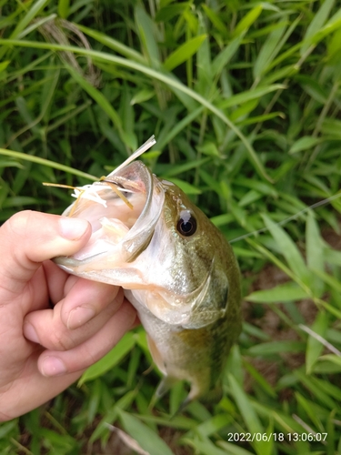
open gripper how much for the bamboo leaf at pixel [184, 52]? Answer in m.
0.02m
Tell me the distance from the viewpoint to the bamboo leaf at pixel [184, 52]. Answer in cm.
It's about 73cm away.
